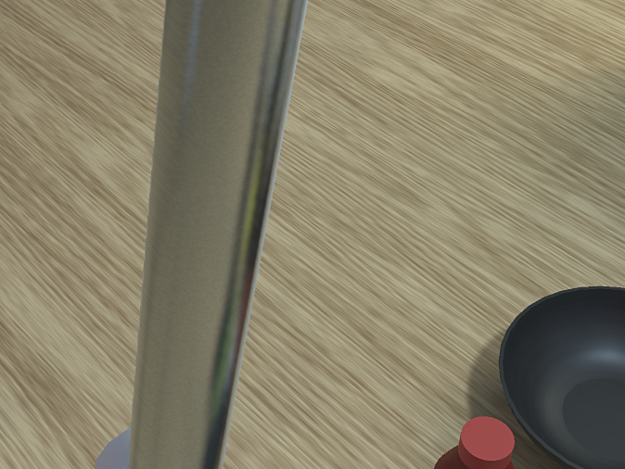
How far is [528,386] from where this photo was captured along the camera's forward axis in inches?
28.20

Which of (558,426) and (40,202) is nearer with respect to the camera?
(558,426)

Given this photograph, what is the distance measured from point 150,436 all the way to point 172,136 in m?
0.147

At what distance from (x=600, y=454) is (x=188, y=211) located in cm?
48.3

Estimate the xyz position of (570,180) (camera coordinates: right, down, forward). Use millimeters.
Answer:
(257, -54, 930)

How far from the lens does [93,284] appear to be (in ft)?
2.665

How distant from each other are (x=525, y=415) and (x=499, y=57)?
535mm

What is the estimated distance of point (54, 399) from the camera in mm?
719

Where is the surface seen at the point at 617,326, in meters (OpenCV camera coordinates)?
(0.245, 0.074, 0.752)

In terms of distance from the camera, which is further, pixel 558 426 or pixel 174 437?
pixel 558 426

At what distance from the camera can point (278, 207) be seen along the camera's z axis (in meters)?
0.893

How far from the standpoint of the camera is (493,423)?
53.2 centimetres

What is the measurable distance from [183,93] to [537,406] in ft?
1.650

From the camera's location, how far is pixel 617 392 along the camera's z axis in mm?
729

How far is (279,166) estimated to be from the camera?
93.9cm

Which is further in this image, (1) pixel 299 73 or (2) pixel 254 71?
(1) pixel 299 73

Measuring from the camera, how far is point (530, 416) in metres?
0.695
